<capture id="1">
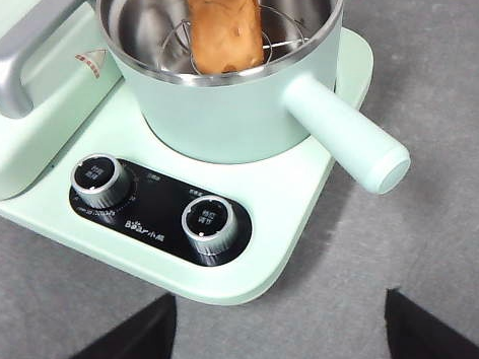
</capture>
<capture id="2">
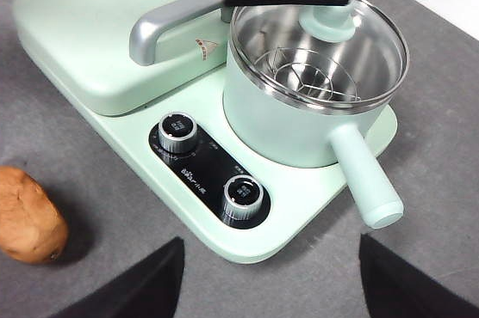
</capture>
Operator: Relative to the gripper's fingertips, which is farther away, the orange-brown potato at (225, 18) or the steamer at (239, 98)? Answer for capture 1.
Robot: The orange-brown potato.
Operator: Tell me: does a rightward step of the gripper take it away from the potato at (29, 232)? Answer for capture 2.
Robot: Yes.
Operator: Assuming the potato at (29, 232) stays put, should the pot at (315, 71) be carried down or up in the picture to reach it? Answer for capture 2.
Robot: Down.
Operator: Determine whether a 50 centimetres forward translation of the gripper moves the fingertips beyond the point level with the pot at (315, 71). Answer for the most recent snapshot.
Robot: Yes.
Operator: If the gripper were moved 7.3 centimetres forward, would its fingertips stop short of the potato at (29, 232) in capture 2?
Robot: Yes.
